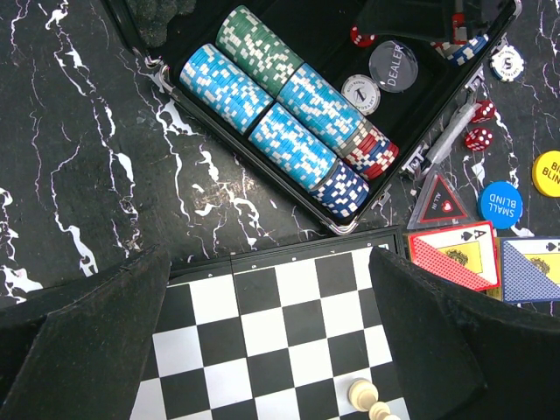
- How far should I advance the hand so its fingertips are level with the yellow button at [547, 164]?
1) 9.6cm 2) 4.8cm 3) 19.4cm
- 3)
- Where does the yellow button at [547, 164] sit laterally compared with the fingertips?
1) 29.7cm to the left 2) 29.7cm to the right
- 2)
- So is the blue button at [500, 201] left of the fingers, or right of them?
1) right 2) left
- 1)
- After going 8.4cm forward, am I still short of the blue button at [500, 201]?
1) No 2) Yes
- 2)
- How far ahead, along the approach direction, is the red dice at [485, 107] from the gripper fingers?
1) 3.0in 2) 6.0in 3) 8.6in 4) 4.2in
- 3)
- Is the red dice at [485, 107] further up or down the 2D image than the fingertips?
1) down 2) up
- 2)
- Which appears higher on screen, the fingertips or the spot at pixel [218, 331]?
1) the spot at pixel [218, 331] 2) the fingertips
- 2)
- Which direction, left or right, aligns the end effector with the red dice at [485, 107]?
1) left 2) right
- 2)
